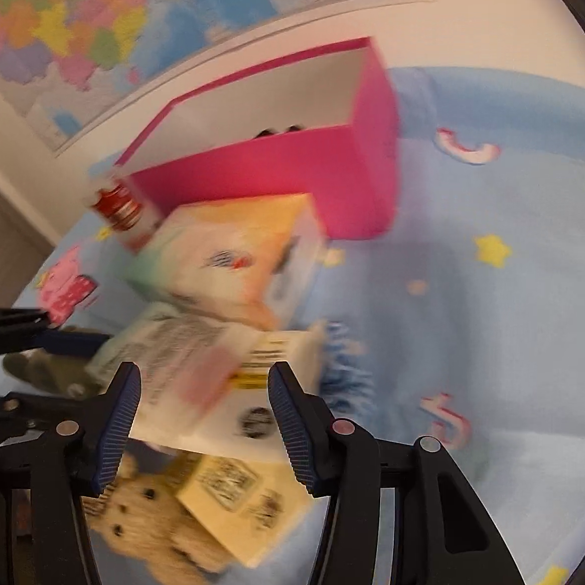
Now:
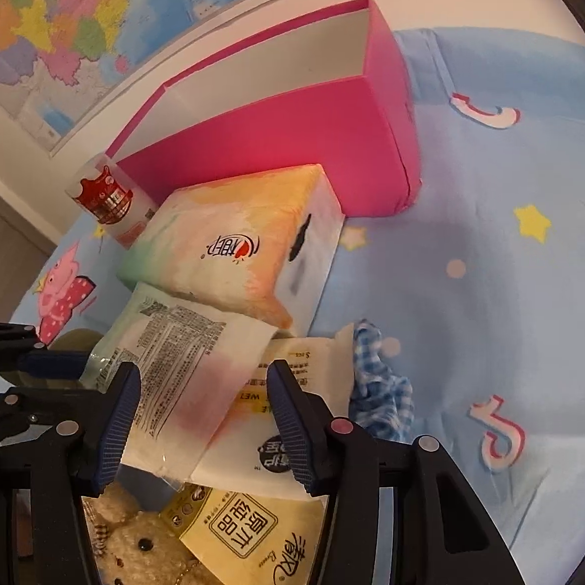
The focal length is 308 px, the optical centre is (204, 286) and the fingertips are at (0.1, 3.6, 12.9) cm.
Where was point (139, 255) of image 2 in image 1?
[145, 262]
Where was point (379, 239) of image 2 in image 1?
[355, 259]
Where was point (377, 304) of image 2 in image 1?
[348, 312]
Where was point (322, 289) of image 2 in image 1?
[302, 297]
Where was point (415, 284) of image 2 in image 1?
[381, 298]
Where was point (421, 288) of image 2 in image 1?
[386, 301]
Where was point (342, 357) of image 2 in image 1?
[315, 347]
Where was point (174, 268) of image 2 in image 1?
[178, 274]
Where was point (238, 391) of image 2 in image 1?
[227, 374]
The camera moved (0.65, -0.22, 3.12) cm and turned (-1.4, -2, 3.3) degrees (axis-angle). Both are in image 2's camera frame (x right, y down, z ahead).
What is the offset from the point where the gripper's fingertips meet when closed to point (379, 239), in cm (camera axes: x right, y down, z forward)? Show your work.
In image 1: (355, 259)
Lens distortion: too large to triangulate
Estimated depth ≈ 15.4 cm
Right of the camera ≈ 10.0 cm
Down from the camera ≈ -2.7 cm
From the fingertips = (right, down, depth) - fingertips = (10.0, -2.7, 15.4) - (0.1, 3.6, 12.9) = (9.9, -6.3, 2.5) cm
Would closing now pinch that exact spot? no
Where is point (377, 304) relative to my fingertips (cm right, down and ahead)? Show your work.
In image 1: (348, 312)
Lens distortion: too large to triangulate
Estimated depth ≈ 13.6 cm
Right of the camera ≈ 8.6 cm
Down from the camera ≈ 0.9 cm
From the fingertips = (right, down, depth) - fingertips = (8.6, 0.9, 13.6) - (0.1, 3.6, 12.9) = (8.5, -2.7, 0.7) cm
Would closing now pinch that exact spot? no
